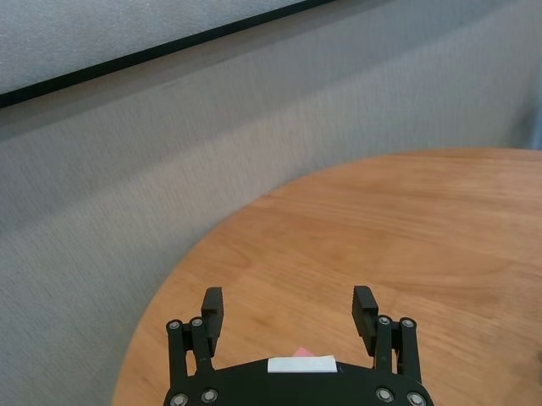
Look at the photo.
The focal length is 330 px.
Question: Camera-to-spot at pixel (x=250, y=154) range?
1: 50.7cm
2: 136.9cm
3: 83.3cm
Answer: 1: 50.7cm

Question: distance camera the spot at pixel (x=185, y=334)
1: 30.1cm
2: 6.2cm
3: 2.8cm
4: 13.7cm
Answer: 4: 13.7cm

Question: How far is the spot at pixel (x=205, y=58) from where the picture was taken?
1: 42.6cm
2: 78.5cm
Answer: 1: 42.6cm

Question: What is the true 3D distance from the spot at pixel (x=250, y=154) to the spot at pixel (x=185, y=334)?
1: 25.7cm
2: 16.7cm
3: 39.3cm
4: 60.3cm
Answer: 3: 39.3cm

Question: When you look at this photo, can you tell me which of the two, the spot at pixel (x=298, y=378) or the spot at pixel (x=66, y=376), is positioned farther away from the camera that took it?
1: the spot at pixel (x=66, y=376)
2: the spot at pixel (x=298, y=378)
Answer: 1: the spot at pixel (x=66, y=376)

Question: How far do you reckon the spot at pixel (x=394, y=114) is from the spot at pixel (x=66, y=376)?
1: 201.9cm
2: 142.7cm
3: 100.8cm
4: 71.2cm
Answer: 4: 71.2cm

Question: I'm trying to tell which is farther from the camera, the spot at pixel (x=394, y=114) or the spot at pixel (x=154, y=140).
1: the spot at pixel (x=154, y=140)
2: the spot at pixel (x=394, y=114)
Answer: 2: the spot at pixel (x=394, y=114)

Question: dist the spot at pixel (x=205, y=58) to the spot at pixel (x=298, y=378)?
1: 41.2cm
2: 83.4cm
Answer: 1: 41.2cm

